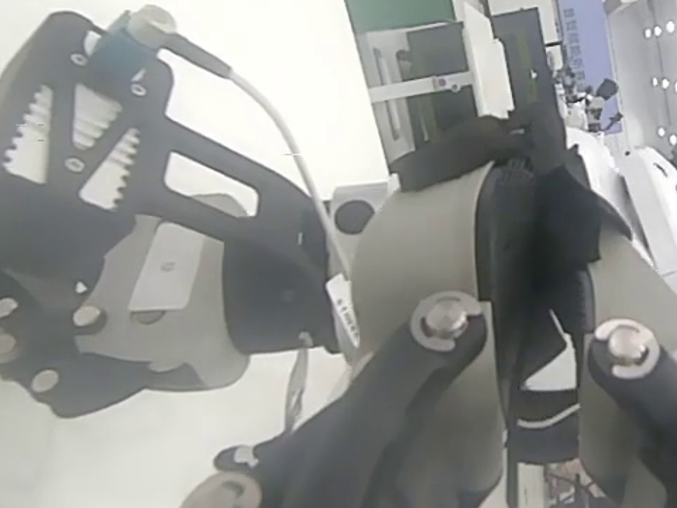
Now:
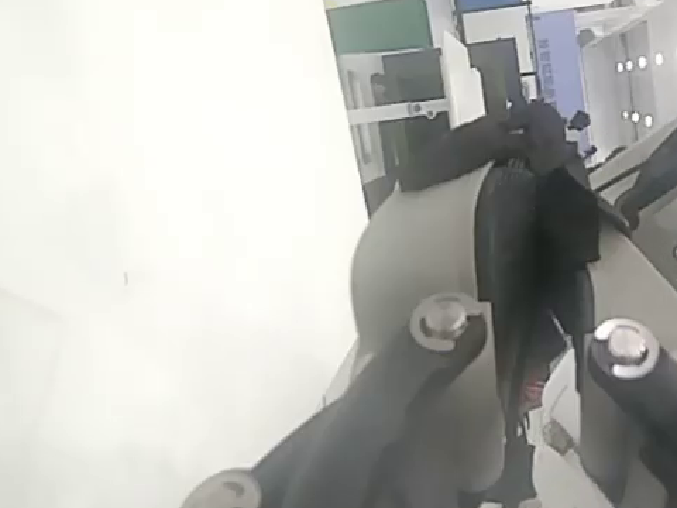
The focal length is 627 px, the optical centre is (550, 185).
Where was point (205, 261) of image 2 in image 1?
hidden
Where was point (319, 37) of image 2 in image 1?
[336, 16]
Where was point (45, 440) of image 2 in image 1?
hidden
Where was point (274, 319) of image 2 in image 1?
hidden
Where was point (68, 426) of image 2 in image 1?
hidden
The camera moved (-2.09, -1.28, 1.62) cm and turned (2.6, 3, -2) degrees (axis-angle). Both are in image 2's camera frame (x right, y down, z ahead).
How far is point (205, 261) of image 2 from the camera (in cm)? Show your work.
Match in image 1: hidden, so can't triangulate
Estimated depth ≈ 46.0 cm
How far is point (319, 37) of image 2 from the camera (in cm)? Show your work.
Match in image 1: (336, 16)
Lens distortion: small
With the camera's turn undone = (336, 16) rotated by (-2.6, -3, 2) degrees = (307, 35)
Shift in x = 307 - 319 = -12 px
Pixels from centre = 307 - 550 = -243 px
Depth = (focal length · move right - pixels from centre · move ahead) / shift = (627 · (-2.09) - (-243) · 1.62) / (-12) = (-1310.43 - (-393.66)) / (-12) = -916.77 / (-12) = 76.4 cm
